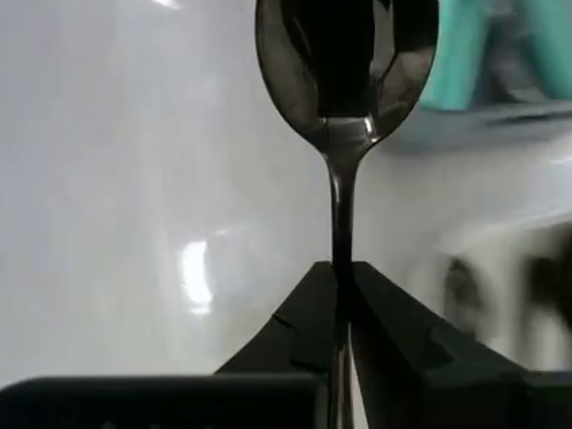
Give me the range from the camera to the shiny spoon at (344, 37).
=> 9.4 cm
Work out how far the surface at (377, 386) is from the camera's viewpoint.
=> 8.0 cm
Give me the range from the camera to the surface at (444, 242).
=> 21.9 cm
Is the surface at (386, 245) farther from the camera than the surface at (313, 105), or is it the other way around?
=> the surface at (386, 245)
